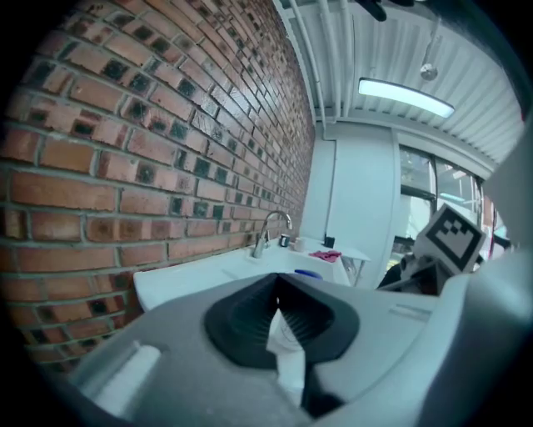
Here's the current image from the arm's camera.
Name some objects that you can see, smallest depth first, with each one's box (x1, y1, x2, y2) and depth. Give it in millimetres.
1. chrome faucet: [252, 210, 292, 259], 605 mm
2. pink cloth: [310, 250, 342, 263], 809 mm
3. white cup: [294, 238, 305, 252], 889 mm

